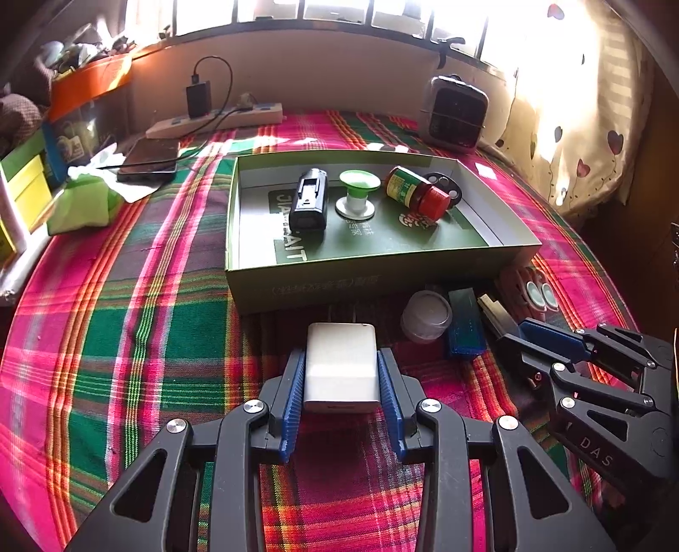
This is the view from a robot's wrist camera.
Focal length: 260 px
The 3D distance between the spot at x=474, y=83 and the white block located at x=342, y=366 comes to 70.4 centimetres.
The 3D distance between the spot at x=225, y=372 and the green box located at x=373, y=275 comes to 9.6 centimetres.
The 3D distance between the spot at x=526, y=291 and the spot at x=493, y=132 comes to 59.7 centimetres.
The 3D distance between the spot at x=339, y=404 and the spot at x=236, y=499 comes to 6.6 centimetres.
